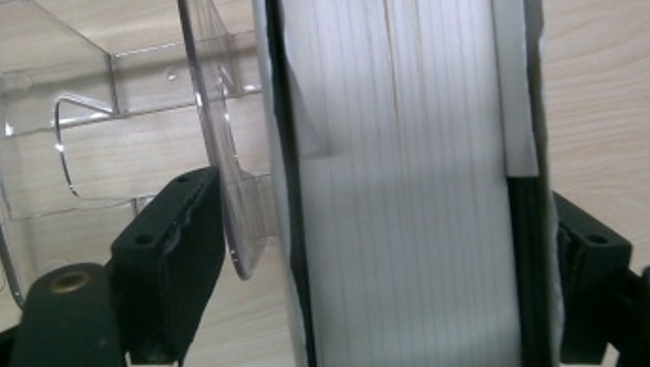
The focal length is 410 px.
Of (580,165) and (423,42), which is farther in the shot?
(580,165)

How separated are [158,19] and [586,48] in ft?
0.962

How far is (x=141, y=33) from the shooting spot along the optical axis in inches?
10.29

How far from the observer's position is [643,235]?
295 mm

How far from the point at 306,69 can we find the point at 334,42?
12mm

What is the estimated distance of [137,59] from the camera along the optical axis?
0.262 meters

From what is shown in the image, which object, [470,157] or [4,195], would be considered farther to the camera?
[4,195]

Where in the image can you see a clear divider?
(213, 112)

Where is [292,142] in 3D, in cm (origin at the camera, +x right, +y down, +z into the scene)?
(-0.5, -0.7, 6.7)

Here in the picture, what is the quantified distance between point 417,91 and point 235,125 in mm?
214

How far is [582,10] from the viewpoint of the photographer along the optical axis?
0.287 meters

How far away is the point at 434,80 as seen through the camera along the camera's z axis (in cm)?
6.8

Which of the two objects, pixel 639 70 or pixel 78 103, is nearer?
pixel 78 103

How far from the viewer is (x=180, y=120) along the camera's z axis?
0.266 metres

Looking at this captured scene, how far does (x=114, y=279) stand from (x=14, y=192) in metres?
0.254

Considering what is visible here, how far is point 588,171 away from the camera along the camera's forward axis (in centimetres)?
29.1

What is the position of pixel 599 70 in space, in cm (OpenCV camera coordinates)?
(19.2, -7.9, 28.9)

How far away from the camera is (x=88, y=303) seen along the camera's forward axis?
5.9 centimetres
